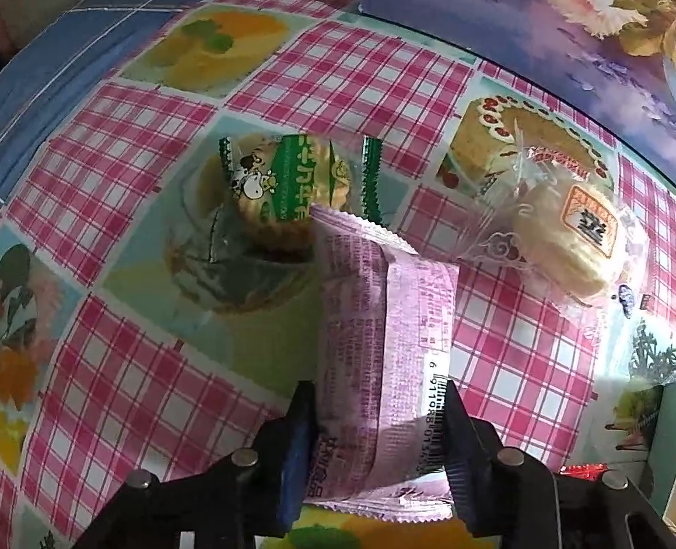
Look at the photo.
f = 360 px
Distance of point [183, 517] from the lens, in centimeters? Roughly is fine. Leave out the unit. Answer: 6
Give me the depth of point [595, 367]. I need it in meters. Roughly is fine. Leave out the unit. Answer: 0.14
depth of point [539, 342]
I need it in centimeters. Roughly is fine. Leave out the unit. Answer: 15
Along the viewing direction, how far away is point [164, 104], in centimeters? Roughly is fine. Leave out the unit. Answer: 19
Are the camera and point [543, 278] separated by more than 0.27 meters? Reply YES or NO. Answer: NO.
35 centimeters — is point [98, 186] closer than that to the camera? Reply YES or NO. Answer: YES.
